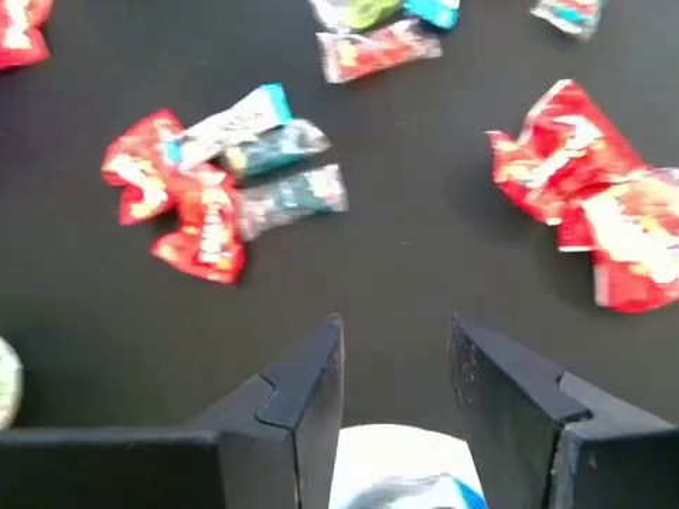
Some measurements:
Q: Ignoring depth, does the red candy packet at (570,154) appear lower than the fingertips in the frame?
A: no
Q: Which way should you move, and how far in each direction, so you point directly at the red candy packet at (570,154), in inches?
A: 4.2in right / 0.7in up
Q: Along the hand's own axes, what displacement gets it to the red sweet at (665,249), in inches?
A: 5.9in right / 1.0in down / 5.0in forward
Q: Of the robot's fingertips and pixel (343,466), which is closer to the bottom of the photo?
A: pixel (343,466)
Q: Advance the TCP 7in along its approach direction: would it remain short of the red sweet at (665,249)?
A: no
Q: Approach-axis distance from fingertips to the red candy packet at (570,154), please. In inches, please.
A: 6.3in
